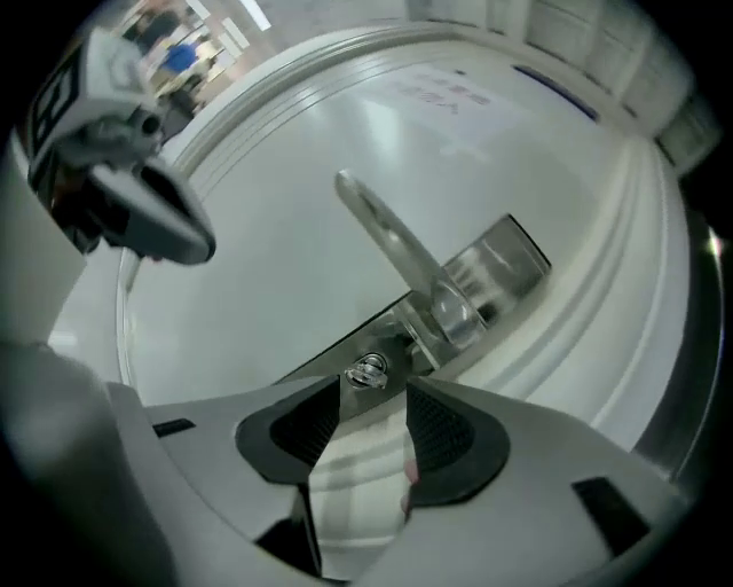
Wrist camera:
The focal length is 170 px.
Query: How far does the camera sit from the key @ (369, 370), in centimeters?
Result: 13.5 cm
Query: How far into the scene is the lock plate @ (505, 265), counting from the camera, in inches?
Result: 5.2 in
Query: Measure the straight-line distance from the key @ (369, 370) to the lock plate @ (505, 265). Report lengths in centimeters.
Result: 15.3 cm
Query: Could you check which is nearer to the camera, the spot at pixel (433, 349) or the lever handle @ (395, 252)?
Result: the lever handle @ (395, 252)
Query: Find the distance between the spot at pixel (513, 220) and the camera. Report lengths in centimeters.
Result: 13.7 cm
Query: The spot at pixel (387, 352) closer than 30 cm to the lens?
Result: yes
